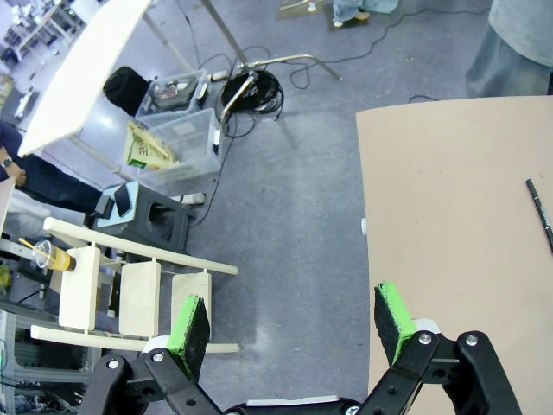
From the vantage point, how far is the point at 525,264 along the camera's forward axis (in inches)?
13.93

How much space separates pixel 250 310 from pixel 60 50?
6.208 m

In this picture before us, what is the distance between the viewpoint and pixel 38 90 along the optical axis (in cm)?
407.0

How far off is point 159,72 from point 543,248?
2934 millimetres

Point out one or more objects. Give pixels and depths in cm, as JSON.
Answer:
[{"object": "table", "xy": [449, 225], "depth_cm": 42.0}, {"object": "wooden chair", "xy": [130, 294], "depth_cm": 117.0}]

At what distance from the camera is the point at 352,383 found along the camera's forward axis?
113.8 cm

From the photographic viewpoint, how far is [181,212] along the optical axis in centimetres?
162.4

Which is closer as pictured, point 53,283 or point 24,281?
point 53,283

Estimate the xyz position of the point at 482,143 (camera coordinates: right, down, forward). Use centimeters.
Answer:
(34.8, -11.6, 44.0)

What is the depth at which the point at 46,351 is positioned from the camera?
1498 millimetres

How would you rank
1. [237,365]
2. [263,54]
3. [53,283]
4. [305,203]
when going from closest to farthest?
[237,365]
[305,203]
[53,283]
[263,54]

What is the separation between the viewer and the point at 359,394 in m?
1.109

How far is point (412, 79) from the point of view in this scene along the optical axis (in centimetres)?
155.2

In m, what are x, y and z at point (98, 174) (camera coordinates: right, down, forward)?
(-1.468, -0.310, 2.286)

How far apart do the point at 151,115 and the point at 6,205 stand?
3.875 ft

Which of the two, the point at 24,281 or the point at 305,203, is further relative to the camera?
the point at 24,281

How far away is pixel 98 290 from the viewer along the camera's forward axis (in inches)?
69.95

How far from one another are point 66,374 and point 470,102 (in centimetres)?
199.1
